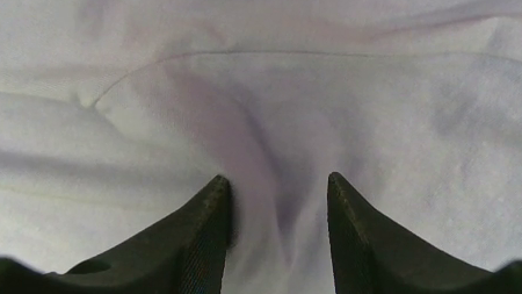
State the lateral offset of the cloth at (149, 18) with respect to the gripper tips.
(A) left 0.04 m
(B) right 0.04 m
(A)
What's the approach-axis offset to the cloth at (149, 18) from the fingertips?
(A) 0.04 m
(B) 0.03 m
(A)
